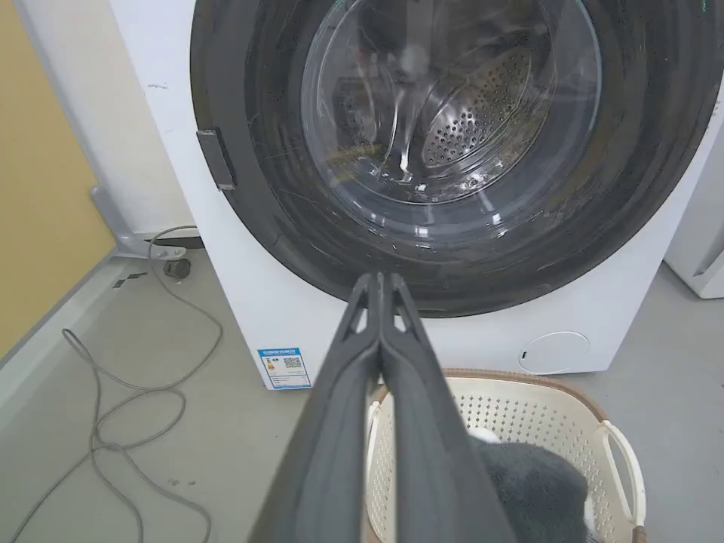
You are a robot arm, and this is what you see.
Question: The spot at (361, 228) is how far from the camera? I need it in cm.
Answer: Approximately 46.1cm.

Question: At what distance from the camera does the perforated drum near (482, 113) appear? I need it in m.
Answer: It's roughly 0.414m from the lens.

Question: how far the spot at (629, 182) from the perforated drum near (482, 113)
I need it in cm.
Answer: ~17.6cm

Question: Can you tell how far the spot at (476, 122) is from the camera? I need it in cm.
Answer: Roughly 42.1cm.

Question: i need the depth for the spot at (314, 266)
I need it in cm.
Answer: Estimated at 45.7cm.

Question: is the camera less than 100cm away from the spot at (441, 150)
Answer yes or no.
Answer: Yes.

